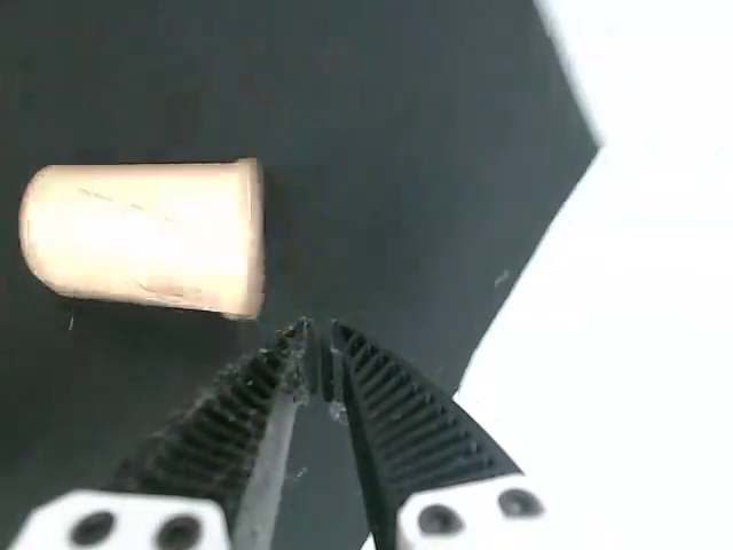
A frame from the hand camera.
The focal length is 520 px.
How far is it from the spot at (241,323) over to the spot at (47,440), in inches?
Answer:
4.8 inches
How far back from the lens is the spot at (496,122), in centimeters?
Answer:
43.6 centimeters
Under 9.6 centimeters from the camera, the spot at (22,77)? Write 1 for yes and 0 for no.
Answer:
0
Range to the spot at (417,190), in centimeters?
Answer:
40.3 centimeters
